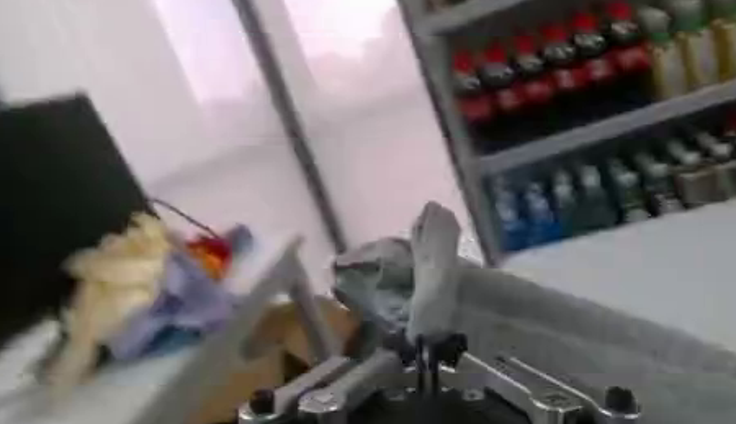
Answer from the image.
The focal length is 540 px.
Input: I'm wondering how far point (434, 185) is from the cluttered side table near (112, 375). Use meters. Format: JSON
Output: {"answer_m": 1.47}
Input: how far away is point (79, 372) from point (49, 25)
Use meters. Format: JSON
Output: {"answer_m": 1.92}
Input: How much farther away does point (434, 185) sit than the cluttered side table near (112, 375)? Use meters. Format: JSON
Output: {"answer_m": 1.30}
Input: From the camera's viewpoint, is point (79, 372) closer in than point (49, 25)? Format: JSON
Output: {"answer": true}
Input: Can you tell me whether point (278, 226) or point (478, 74) is closer to the camera? Format: JSON
Output: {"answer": "point (478, 74)"}
Input: Is point (79, 10) more in the foreground than point (278, 292)? Format: JSON
Output: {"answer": false}
Input: distance from point (478, 74) to point (278, 292)? Use meters. Format: JSON
Output: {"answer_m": 0.71}
